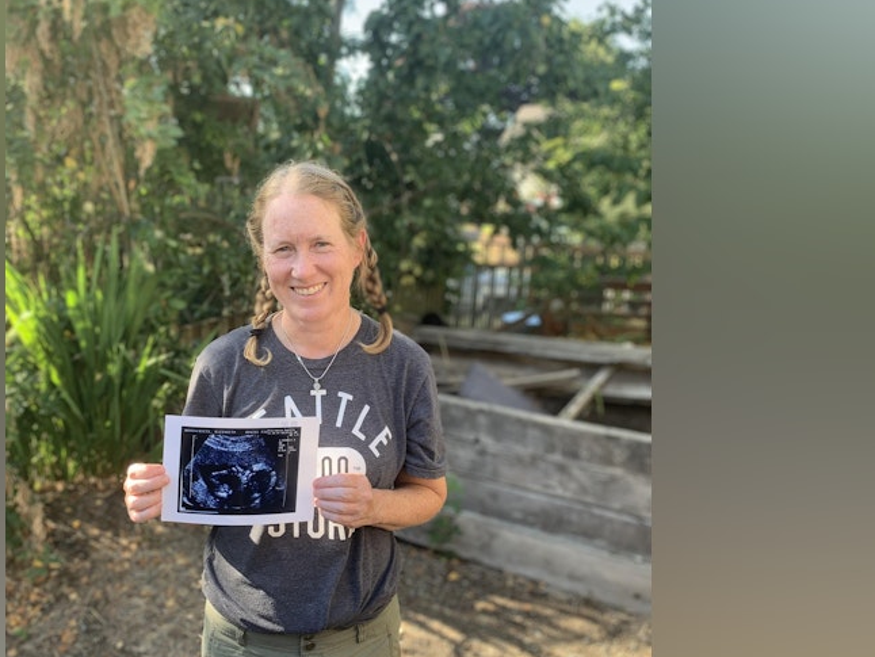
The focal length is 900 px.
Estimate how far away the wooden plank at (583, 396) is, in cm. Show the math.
Endpoints: (611, 366), (564, 420)
Actual span ≈ 30.0 cm
Apparent span = √((611 - 564)² + (420 - 366)²) = 72 px
Depth = focal length · actual span / apparent span = 900 · 30.0 / 72 = 375.0 cm
